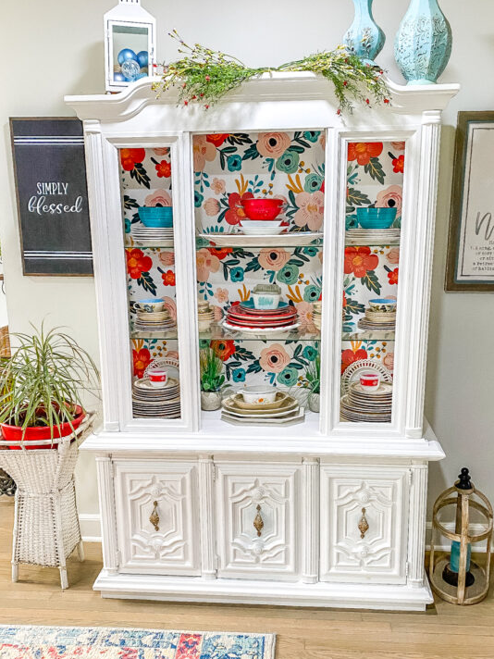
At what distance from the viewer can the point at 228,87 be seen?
2360 millimetres

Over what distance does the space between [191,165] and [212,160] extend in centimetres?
31

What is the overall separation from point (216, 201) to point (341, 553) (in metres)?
1.54

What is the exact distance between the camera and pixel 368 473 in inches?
100

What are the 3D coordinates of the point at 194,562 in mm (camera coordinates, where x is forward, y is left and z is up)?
(2694, 218, -971)

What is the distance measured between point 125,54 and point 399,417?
69.1 inches

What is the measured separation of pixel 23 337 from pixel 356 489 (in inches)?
66.3

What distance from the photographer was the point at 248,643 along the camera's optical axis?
2.41 meters

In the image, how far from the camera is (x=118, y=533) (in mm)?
2705

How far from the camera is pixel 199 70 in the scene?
7.66 feet

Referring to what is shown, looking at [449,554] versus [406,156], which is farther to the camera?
[449,554]

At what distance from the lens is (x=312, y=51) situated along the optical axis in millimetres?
2767

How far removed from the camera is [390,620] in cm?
257

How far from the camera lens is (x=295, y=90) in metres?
2.36

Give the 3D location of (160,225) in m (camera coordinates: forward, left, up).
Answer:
(2.58, 0.34, 0.40)

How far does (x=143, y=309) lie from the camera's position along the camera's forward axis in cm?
267

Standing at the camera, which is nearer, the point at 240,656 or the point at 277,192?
the point at 240,656

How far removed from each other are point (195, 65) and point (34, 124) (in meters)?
0.93

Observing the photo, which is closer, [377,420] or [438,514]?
[377,420]

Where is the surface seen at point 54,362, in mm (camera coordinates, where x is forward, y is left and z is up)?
(2856, 840, -144)

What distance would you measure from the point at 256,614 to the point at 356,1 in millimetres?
2364
